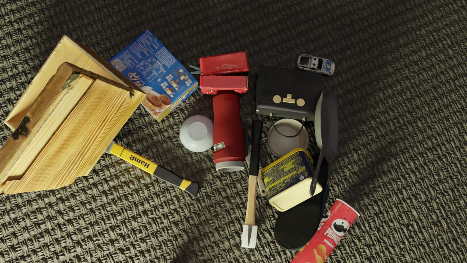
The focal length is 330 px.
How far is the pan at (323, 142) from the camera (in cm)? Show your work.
Edge pixels: (321, 94), (314, 193)
Real size across the view ≈ 25.3 cm
Apparent size = √((321 - 314)² + (193 - 94)²) = 99 px
Depth = focal length × real size / apparent size = 330 × 25.3 / 99 = 84.3 cm
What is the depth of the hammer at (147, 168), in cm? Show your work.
Edge pixels: (108, 146), (198, 190)
Real size across the view ≈ 27.4 cm
Apparent size = √((198 - 108)² + (190 - 146)²) = 100 px
Depth = focal length × real size / apparent size = 330 × 27.4 / 100 = 90.4 cm
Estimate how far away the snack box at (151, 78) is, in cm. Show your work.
Edge pixels: (128, 44), (179, 104)
Real size across the view ≈ 21.9 cm
Apparent size = √((179 - 128)² + (104 - 44)²) = 79 px
Depth = focal length × real size / apparent size = 330 × 21.9 / 79 = 91.5 cm
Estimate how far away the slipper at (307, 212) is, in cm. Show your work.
Edge pixels: (328, 171), (274, 236)
Real size across the view ≈ 22.5 cm
Apparent size = √((328 - 274)² + (236 - 171)²) = 85 px
Depth = focal length × real size / apparent size = 330 × 22.5 / 85 = 87.4 cm
